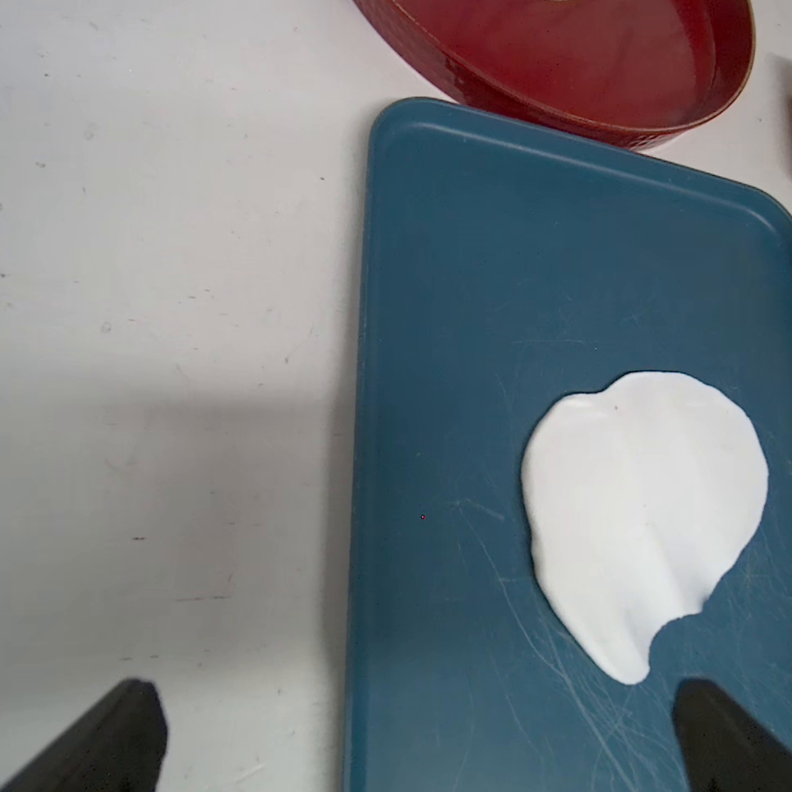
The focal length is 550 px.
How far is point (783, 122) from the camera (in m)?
0.39
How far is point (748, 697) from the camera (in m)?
0.23
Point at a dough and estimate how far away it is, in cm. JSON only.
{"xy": [642, 504], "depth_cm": 23.8}
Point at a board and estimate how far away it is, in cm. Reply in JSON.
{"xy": [456, 288], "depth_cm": 25.0}
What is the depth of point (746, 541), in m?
0.25
